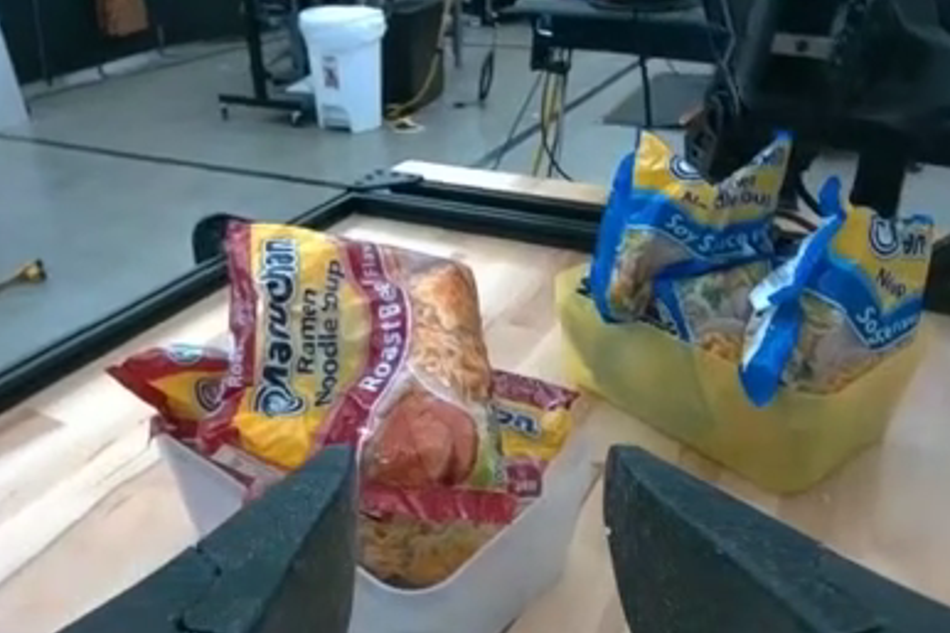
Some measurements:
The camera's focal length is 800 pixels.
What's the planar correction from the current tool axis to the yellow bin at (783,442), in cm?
17.7 cm right, 13.0 cm down
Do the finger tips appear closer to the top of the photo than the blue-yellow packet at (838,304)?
no
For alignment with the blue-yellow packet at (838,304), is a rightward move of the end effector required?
yes
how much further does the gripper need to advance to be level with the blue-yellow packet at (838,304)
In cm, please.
around 27.2 cm
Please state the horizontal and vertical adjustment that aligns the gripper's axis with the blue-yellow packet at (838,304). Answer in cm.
19.6 cm right, 6.0 cm down
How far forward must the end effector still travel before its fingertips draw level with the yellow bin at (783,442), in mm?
around 264 mm
